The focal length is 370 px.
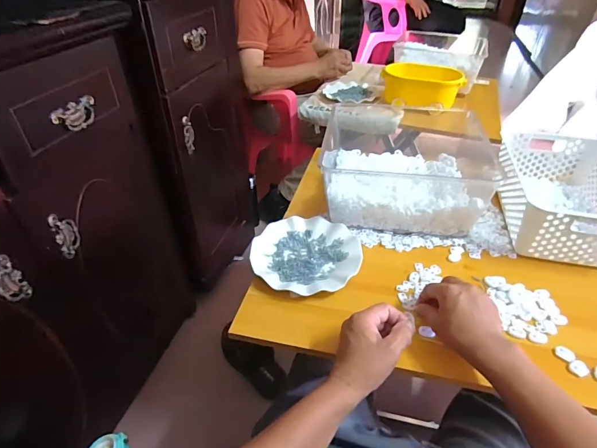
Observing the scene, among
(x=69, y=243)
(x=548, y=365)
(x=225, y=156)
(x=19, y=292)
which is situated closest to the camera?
(x=548, y=365)

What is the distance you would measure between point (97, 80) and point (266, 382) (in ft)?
2.562

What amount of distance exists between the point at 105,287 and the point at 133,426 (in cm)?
34.8

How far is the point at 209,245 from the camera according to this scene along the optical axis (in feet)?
3.661

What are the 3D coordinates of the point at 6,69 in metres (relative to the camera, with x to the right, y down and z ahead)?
(-0.402, -0.213, 0.527)

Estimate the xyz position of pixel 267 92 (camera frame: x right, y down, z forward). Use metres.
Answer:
(-0.106, -0.460, 1.313)

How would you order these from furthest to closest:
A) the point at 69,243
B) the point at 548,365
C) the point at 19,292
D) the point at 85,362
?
the point at 85,362
the point at 69,243
the point at 19,292
the point at 548,365

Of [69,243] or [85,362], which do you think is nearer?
[69,243]

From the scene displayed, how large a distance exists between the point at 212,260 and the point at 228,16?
68.4 cm

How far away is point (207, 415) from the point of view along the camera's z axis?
96.8 cm

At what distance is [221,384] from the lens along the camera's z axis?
1.014 meters

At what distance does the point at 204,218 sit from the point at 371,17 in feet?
6.740

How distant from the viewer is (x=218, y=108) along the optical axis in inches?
39.86

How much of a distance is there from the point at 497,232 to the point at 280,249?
1.317 ft

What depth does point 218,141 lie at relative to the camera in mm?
1046

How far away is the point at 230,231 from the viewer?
4.089ft

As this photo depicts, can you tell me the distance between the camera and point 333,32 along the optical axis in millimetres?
2645

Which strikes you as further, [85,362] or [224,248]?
[224,248]

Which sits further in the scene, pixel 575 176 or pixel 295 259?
pixel 575 176

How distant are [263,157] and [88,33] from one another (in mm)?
1221

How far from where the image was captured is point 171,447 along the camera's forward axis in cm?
89.3

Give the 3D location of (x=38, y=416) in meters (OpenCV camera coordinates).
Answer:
(-0.482, 0.357, 0.708)

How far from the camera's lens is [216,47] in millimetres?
944
